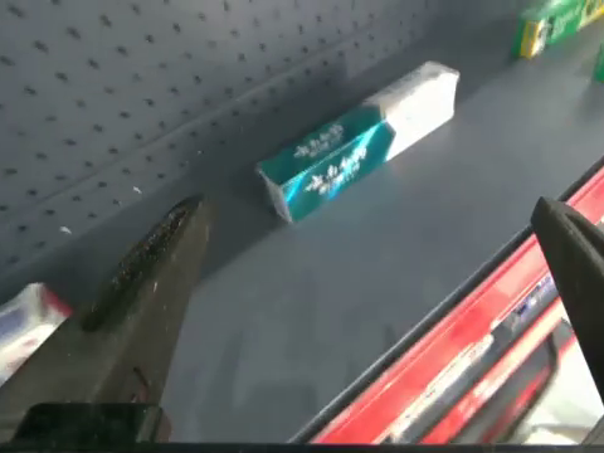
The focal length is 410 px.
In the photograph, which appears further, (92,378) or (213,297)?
(213,297)

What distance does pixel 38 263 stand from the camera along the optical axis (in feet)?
1.290

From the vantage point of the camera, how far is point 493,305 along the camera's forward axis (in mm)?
316

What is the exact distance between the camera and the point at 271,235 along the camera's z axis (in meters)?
0.367

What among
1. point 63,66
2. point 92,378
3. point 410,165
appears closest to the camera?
point 92,378

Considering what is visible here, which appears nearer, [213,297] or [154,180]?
[213,297]

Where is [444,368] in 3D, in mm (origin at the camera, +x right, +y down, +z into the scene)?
(111, 109, 309)

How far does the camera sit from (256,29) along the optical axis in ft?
1.338

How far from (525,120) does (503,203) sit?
12.7 cm

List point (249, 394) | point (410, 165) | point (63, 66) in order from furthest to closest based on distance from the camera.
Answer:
point (410, 165)
point (63, 66)
point (249, 394)

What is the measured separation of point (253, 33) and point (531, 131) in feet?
0.971

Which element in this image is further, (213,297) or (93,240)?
(93,240)

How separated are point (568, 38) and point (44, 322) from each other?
0.650m

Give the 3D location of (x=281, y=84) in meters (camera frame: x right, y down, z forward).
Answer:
(-0.022, -0.155, 0.459)

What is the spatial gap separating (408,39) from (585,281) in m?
0.525

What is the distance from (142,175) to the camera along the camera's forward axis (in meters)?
0.421

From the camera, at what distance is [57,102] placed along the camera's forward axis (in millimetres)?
344

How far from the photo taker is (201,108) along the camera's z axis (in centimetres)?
42.0

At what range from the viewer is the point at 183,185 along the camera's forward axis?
0.430 metres

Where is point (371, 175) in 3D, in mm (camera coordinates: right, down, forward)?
(68, -49, 397)

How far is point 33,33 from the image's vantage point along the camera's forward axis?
31.2cm

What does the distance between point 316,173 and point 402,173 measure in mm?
92

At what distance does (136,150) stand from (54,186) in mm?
75
